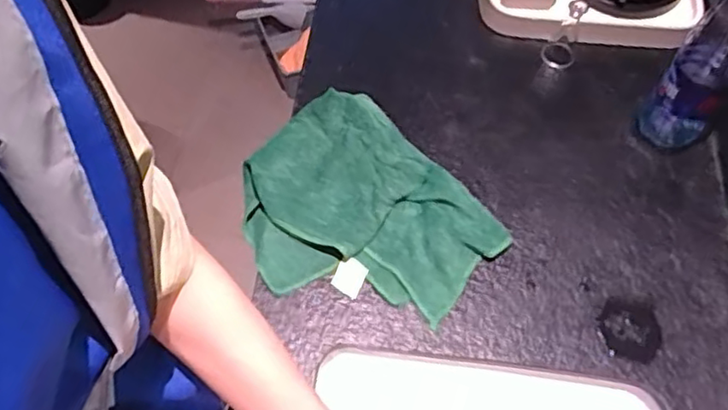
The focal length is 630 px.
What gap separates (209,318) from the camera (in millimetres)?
376

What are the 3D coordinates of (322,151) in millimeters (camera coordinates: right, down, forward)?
(-43, -55, 645)

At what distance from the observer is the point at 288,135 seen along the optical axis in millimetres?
652

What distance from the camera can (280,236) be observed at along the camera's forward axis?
2.040ft

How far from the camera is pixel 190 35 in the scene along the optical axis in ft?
5.723

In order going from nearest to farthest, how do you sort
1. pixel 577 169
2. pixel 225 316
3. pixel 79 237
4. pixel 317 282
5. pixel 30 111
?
pixel 30 111 < pixel 79 237 < pixel 225 316 < pixel 317 282 < pixel 577 169

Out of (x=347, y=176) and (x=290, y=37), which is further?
(x=290, y=37)

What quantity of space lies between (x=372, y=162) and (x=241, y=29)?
1.410 m

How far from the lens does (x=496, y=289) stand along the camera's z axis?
1.994 feet

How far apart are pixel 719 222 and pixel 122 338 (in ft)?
2.020

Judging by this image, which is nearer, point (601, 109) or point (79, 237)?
point (79, 237)

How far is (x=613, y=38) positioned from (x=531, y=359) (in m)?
0.427

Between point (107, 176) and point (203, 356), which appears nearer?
point (107, 176)

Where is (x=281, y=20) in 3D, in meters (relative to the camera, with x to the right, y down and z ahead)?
(-0.237, -0.529, 1.786)

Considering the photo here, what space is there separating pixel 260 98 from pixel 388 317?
1104mm

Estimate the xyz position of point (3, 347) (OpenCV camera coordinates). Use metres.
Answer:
(-0.121, 0.048, 0.209)

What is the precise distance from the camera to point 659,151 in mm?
697

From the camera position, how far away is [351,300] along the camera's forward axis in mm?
594

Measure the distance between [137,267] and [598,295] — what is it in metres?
0.466

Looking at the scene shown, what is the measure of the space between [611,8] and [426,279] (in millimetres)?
427

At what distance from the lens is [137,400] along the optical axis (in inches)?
15.52

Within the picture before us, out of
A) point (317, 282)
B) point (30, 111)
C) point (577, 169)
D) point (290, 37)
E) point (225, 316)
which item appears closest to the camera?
point (30, 111)

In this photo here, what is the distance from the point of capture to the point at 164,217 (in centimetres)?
35.0
